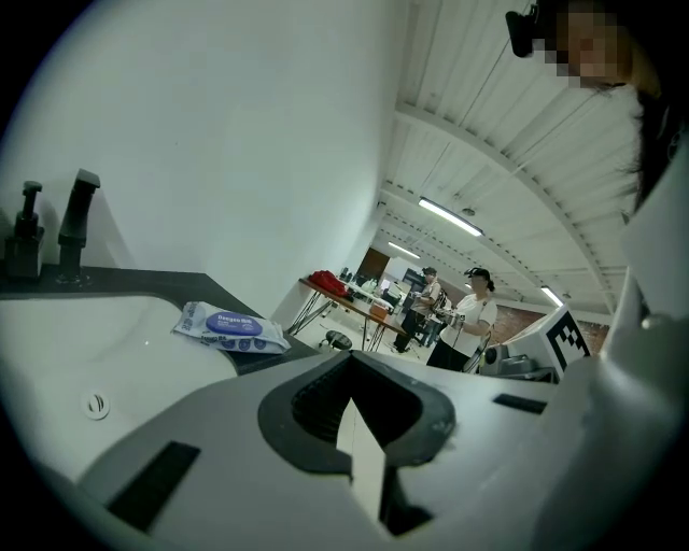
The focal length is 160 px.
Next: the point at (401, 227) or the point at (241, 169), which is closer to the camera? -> The point at (241, 169)
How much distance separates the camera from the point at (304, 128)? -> 0.54 m
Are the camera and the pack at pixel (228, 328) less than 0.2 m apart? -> No
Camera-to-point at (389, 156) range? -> 2.20 m
